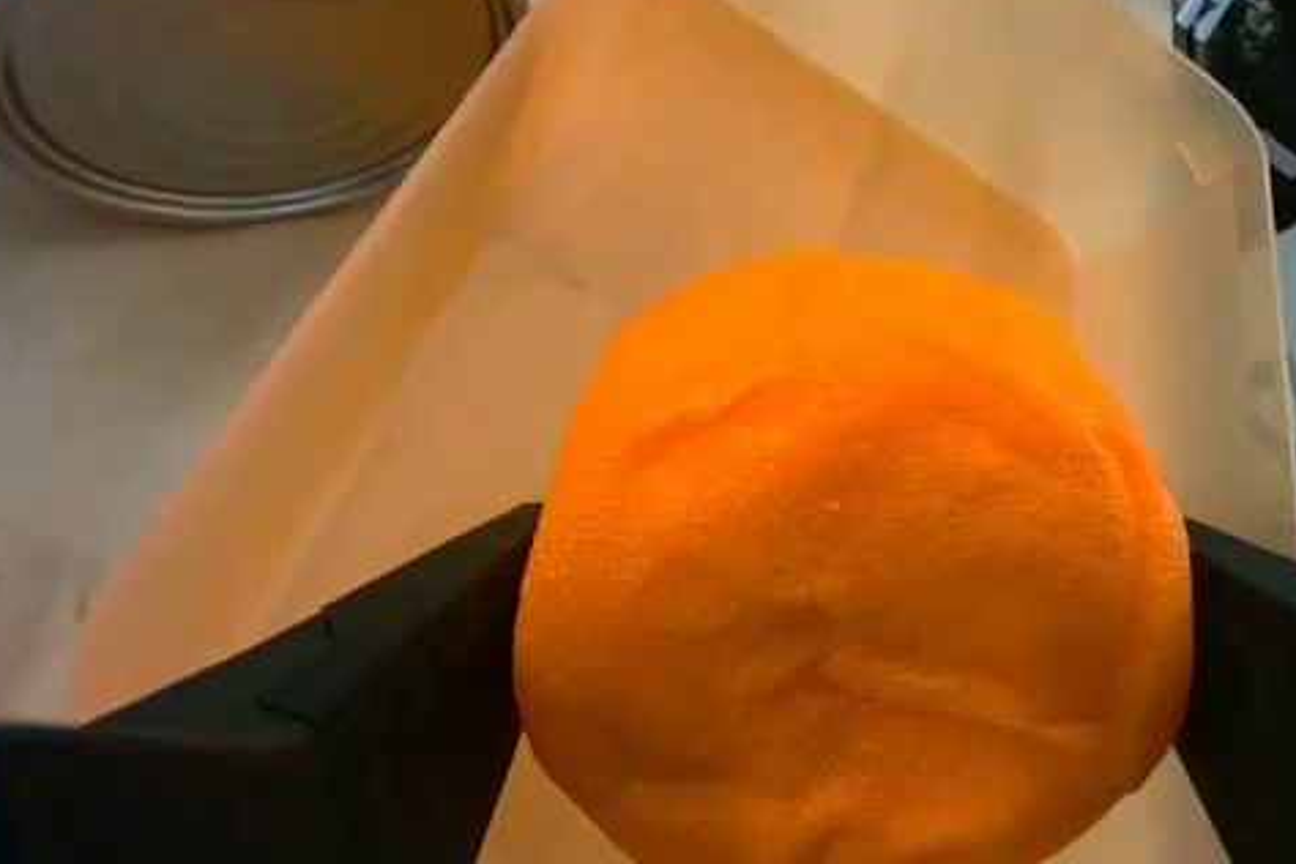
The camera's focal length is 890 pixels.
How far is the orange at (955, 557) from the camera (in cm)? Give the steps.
True size ~ 6.1 cm
Endpoints: (531, 557), (1188, 557)
Apparent size = 1188 - 531 = 657 px
Depth = focal length * true size / apparent size = 890 * 6.1 / 657 = 8.3 cm
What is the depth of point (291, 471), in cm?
15.3
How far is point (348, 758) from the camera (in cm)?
6.2
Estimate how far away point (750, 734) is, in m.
0.078
